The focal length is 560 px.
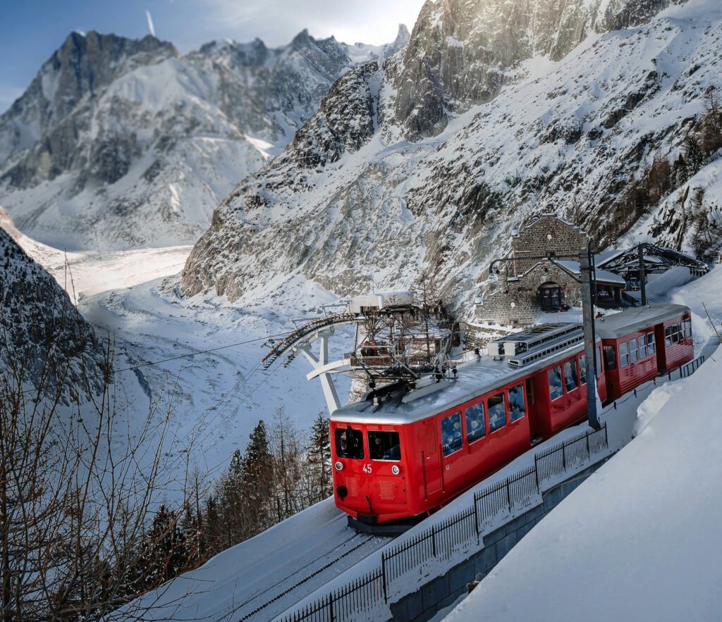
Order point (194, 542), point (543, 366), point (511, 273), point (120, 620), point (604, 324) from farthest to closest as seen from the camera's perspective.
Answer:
1. point (511, 273)
2. point (604, 324)
3. point (543, 366)
4. point (194, 542)
5. point (120, 620)

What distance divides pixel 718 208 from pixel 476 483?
37.6 m

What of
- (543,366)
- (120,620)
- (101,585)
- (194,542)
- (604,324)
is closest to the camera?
(101,585)

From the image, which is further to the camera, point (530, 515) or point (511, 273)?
point (511, 273)

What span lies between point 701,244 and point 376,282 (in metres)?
38.2

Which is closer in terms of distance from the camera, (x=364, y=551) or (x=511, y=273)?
(x=364, y=551)

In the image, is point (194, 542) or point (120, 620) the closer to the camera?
point (120, 620)

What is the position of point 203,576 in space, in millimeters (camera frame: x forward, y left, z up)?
(11406, 3200, -5398)

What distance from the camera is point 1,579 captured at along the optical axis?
591 cm

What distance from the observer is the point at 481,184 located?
7069 cm

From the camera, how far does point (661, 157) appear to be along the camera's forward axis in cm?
5375

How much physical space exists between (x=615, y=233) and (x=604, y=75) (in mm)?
30927

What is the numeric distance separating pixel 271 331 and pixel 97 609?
5746cm

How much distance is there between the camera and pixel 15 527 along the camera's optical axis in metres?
5.79

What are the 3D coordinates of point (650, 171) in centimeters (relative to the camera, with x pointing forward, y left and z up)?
(5312, -2738, 1320)

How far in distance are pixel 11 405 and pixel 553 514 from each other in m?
8.05

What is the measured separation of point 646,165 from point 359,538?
54.8 metres

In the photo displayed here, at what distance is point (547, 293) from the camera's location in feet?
121

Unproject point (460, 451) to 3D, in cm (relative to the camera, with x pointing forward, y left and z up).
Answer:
(1246, -220, -311)

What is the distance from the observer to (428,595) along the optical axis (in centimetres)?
1005

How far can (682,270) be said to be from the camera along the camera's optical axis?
40.0 meters

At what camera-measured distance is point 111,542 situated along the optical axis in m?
5.78

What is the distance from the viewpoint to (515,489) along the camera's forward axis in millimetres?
12281
